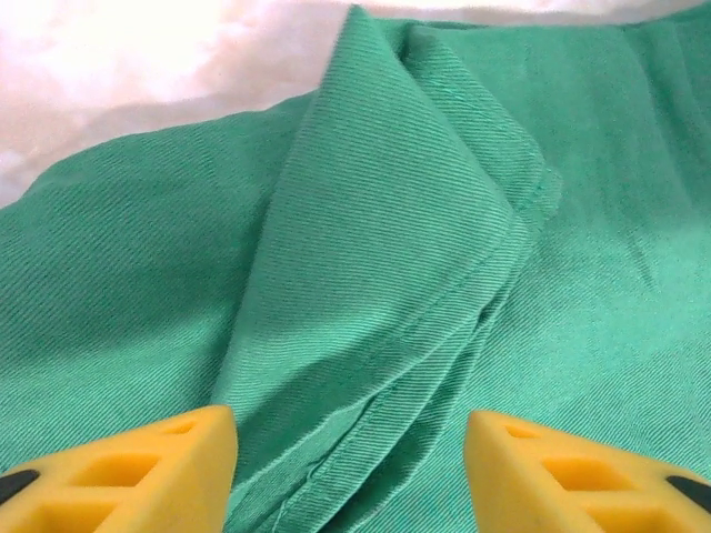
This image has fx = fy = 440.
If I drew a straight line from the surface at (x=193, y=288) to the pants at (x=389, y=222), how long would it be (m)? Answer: around 0.069 meters
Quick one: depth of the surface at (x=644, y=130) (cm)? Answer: around 19.3 centimeters
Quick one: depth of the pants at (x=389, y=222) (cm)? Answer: around 14.5 centimeters
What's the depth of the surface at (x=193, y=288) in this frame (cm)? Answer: around 14.7 centimeters
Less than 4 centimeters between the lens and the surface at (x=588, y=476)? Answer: no
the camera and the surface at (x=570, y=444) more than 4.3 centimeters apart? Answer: yes
